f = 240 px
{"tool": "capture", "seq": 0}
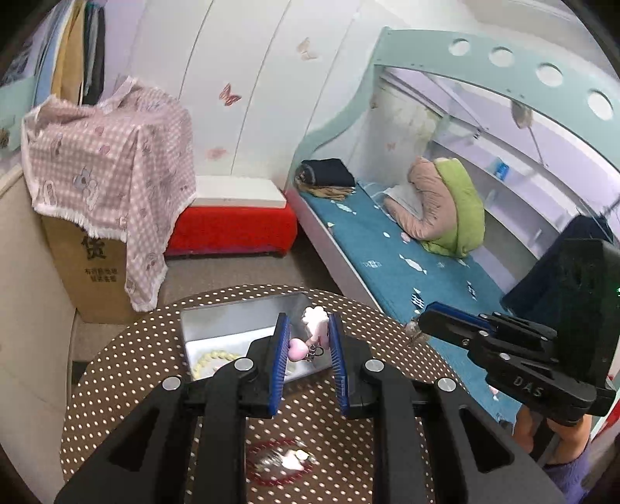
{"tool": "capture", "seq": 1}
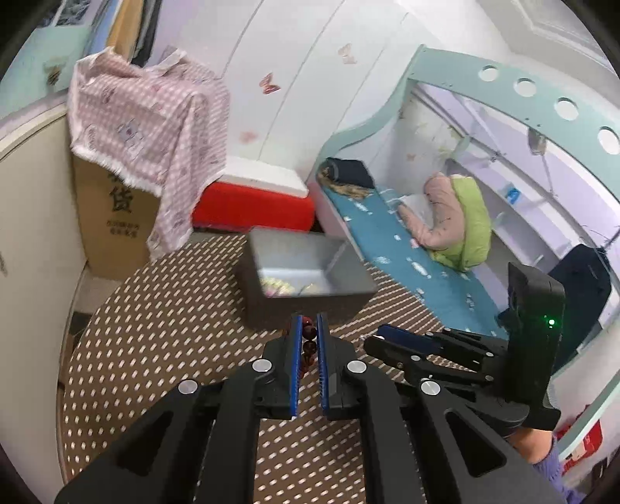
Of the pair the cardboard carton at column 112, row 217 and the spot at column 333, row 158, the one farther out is the spot at column 333, row 158.
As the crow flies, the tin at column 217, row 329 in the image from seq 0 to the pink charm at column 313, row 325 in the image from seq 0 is 17.3 cm.
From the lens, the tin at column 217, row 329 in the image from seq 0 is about 25.2 cm away.
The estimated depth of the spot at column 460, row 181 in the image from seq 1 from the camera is 135.1 cm.
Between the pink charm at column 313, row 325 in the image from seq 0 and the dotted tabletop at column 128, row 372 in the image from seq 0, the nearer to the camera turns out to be the pink charm.
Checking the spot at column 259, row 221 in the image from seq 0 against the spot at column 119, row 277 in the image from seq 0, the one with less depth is the spot at column 119, row 277 in the image from seq 0.
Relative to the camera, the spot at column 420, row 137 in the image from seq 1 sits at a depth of 159.5 cm.
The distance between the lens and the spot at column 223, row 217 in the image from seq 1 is 125.4 cm.
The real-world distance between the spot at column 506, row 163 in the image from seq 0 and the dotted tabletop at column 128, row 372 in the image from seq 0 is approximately 209.8 cm.
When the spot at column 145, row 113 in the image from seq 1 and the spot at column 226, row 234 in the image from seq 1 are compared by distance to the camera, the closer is the spot at column 145, row 113 in the image from seq 1.
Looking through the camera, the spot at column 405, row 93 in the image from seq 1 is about 127.4 cm away.
